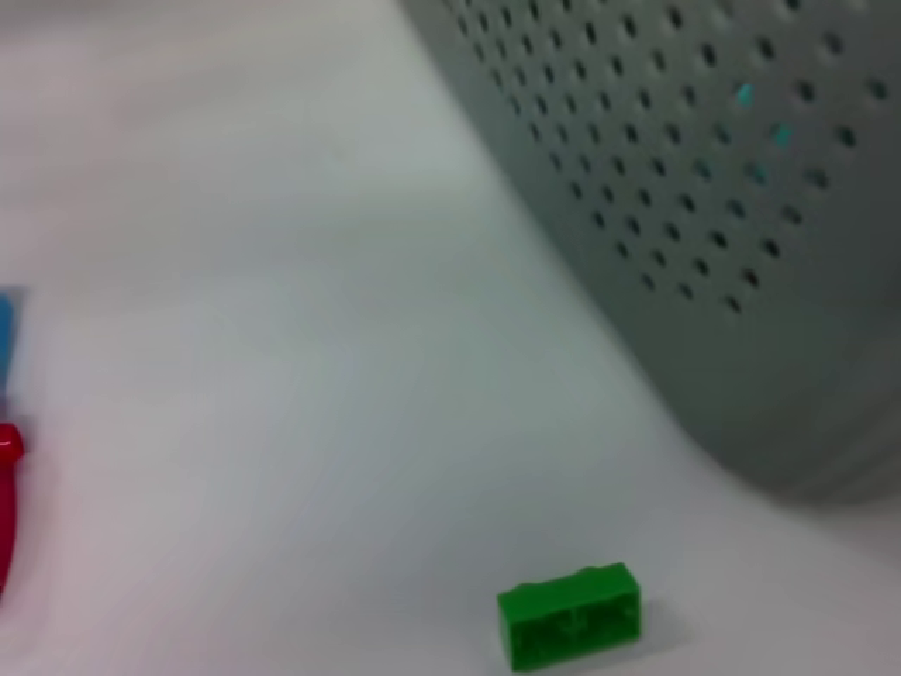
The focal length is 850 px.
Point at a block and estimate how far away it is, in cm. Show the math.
Position in the image: (583, 613)
Endpoints: (502, 633), (639, 598)
Size in pixels = sqrt((639 - 502)^2 + (633 - 598)^2) = 141 px
Actual size ≈ 3.2 cm
Depth = focal length * actual size / size in pixels = 850 * 3.2 / 141 = 19.3 cm
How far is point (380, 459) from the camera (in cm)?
21.9
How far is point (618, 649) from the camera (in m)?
0.198
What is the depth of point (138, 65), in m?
0.275
